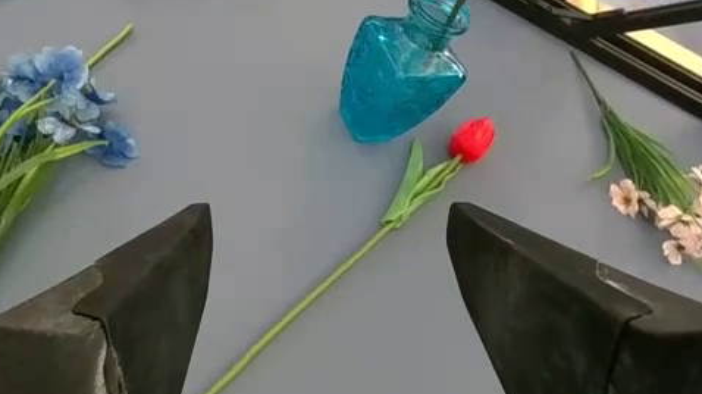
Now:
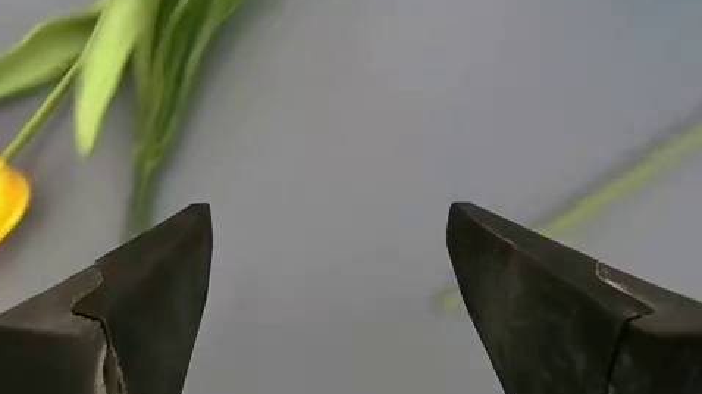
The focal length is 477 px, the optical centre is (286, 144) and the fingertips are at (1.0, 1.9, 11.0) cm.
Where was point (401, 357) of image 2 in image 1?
out of view
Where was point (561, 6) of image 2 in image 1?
[265, 186]
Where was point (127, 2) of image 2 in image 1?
out of view
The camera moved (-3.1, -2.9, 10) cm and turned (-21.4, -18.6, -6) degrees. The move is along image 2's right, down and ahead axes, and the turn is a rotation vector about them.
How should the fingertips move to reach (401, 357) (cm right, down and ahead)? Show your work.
Match in image 1: out of view, so can't triangulate
Depth by eye ≈ 18.5 cm
Right of the camera = (x - centre x) · depth / focal length = (401 - 286) · 18.5 / 477 = 4.5 cm
Down from the camera = (y - centre y) · depth / focal length = (357 - 144) · 18.5 / 477 = 8.3 cm
Offset = (right, down, depth) - fingertips = (4.5, 8.3, 18.5) - (1.0, 1.9, 11.0) = (3.5, 6.4, 7.5) cm
Between the fingers? no
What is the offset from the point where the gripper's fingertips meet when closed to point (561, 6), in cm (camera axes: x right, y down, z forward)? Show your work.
Match in image 1: (265, 186)
Lens distortion: small
Without the rotation = (265, 186) rotated by (21.4, 18.6, 6) degrees = (433, 7)
Shift in x = 433 - 561 = -128 px
Pixels from centre = 433 - 286 = 147 px
Depth = (focal length · move right - pixels from centre · move ahead) / shift = (477 · (-3.1) - 147 · 10) / (-128) = (-1478.7 - 1470) / (-128) = -2948.7 / (-128) = 23.0 cm
Right of the camera = (x - centre x) · depth / focal length = (561 - 286) · 23.0 / 477 = 13.3 cm
Down from the camera = (y - centre y) · depth / focal length = (6 - 144) · 23.0 / 477 = -6.7 cm
Offset = (right, down, depth) - fingertips = (13.3, -6.7, 23.0) - (1.0, 1.9, 11.0) = (12.3, -8.6, 12.0) cm
Between the fingers? no
